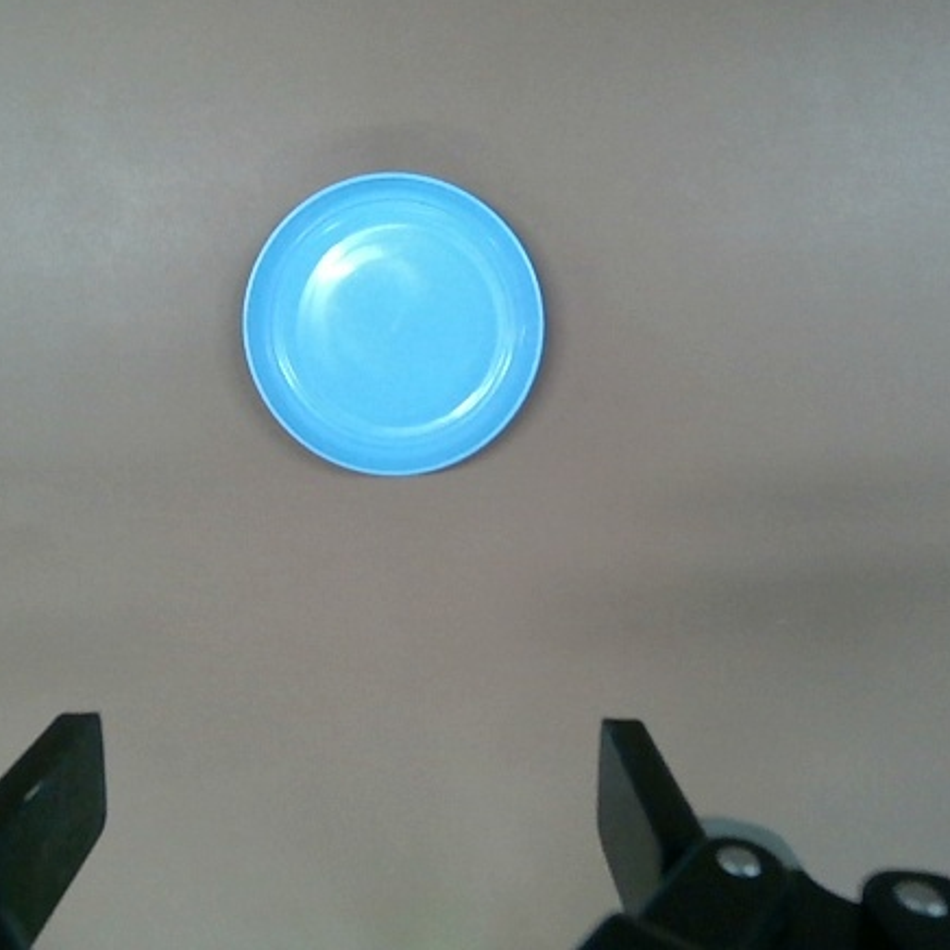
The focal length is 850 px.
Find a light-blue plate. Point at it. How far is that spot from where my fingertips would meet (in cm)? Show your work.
Where the fingertips would meet: pixel (359, 737), depth ≈ 16.4 cm
Light-blue plate: pixel (393, 297), depth ≈ 56.4 cm
Ahead = object depth - fingertip depth = 56.4 - 16.4 = 40.0 cm
Right of the fingertips ≈ -0.4 cm
Down from the fingertips ≈ -14.9 cm
Distance = √(ahead² + right² + down²) = √(40.0² + (-0.4)² + (-14.9)²) = 42.7 cm
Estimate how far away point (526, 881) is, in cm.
63.6
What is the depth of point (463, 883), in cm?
63.9
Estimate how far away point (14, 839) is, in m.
0.116
